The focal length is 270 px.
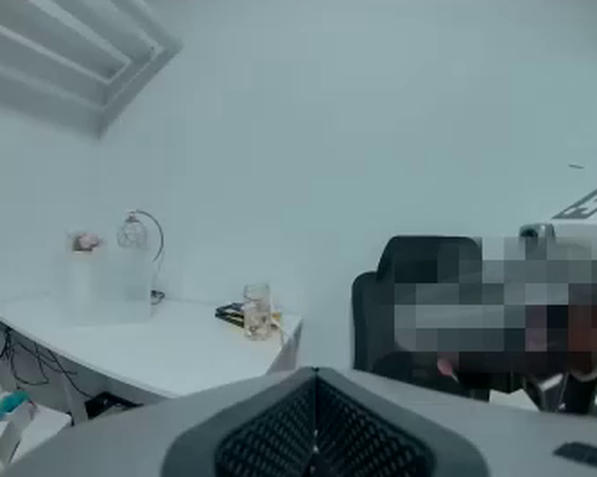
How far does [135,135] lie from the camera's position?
1.21m

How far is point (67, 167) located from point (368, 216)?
1463mm

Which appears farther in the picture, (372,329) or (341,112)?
(341,112)

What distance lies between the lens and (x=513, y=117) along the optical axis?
82.9 cm

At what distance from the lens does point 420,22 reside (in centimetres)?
89.7

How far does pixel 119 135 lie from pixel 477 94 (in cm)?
169.3

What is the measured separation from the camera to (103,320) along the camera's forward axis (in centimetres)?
82.1

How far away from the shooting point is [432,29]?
88.7 centimetres

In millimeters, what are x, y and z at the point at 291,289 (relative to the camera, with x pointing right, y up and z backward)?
(-29, -200, -1043)

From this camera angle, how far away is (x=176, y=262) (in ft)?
3.80

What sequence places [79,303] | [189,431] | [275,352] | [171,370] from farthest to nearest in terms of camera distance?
1. [79,303]
2. [275,352]
3. [171,370]
4. [189,431]

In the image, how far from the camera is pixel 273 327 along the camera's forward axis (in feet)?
2.93

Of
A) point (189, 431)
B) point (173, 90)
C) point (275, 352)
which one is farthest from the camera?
point (173, 90)

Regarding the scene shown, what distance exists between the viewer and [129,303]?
90.7 centimetres

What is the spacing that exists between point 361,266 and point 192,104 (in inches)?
40.51

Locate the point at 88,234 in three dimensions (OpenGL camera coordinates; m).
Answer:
(-0.764, 0.014, -0.853)

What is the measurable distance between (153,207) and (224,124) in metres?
0.51

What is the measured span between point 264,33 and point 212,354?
1297 millimetres

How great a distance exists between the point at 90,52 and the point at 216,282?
54.89 inches

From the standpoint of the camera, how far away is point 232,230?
1.09m

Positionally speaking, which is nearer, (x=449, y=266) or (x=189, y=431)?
(x=189, y=431)

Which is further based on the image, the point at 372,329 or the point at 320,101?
the point at 320,101

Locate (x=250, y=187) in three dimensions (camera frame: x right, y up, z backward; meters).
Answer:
(-0.196, 0.206, -1.071)
